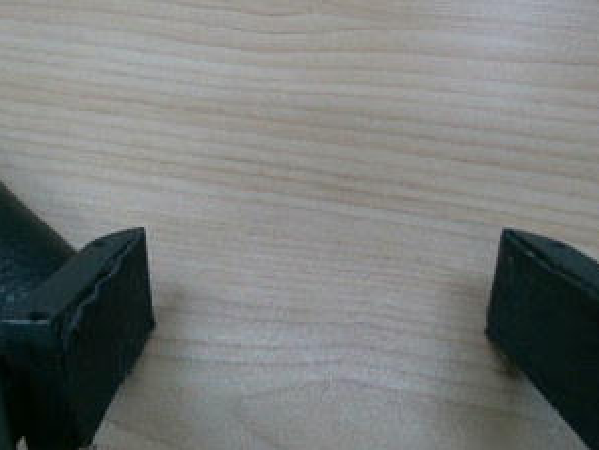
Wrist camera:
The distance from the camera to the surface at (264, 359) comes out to 0.10 meters.
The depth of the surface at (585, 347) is 0.07 meters.
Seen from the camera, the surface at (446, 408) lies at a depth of 0.09 meters.
